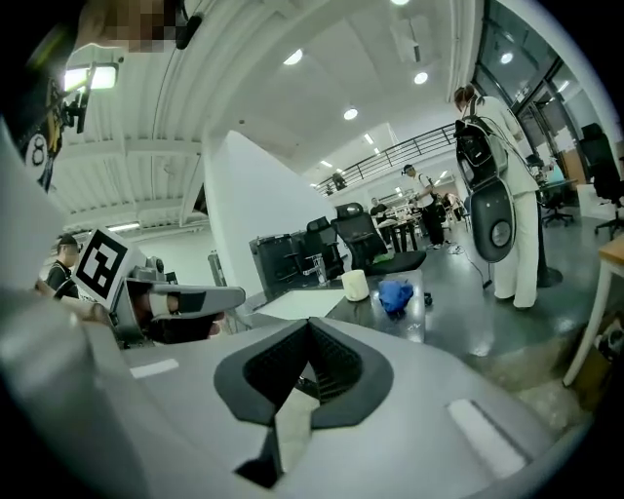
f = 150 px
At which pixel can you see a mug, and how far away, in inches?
356,285, 19.2 in
